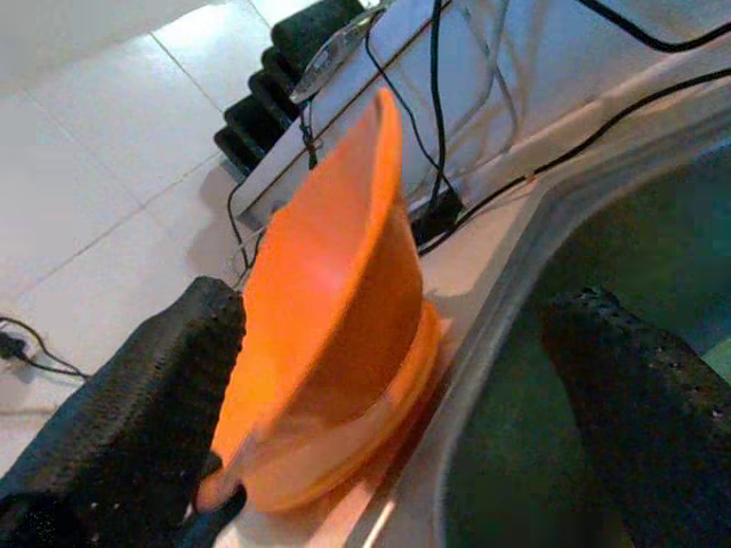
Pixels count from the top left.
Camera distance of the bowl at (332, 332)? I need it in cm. Around 13.8 centimetres.
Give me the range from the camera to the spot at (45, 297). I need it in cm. Around 77.9 centimetres.
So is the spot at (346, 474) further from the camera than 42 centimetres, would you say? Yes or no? No.
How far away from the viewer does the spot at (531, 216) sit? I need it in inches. Around 17.4 inches.
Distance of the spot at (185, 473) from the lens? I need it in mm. Around 73 millimetres.
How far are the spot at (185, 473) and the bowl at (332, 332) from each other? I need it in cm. Around 7.0 centimetres.
